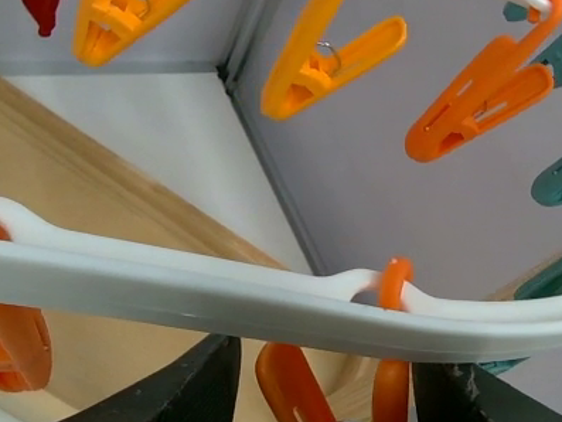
Q: I'm trying to figure out if point column 256, row 46 or point column 67, row 298 is closer to the camera. Which?
A: point column 256, row 46
B: point column 67, row 298
A: B
Q: What is the depth value of point column 387, row 315?
A: 9 centimetres
B: 2 centimetres
C: 5 centimetres
D: 1 centimetre
A: A
Q: How far into the scene is point column 191, row 220, counting from the camera?
A: 98 centimetres
B: 57 centimetres
C: 19 centimetres
D: 33 centimetres
A: B
Q: Report the depth value at point column 524, row 170.
A: 46 centimetres
B: 27 centimetres
A: A
Q: What's the depth to point column 78, row 146?
A: 110 centimetres
B: 57 centimetres
A: B
Q: What's the distance from my viewpoint to point column 149, row 228?
A: 37 centimetres
B: 14 centimetres
C: 23 centimetres
D: 59 centimetres
A: D
Q: How far would I have to move to get from point column 524, row 170 to point column 78, row 146 in a straight line?
A: 30 centimetres
B: 21 centimetres
C: 42 centimetres
D: 15 centimetres
A: C
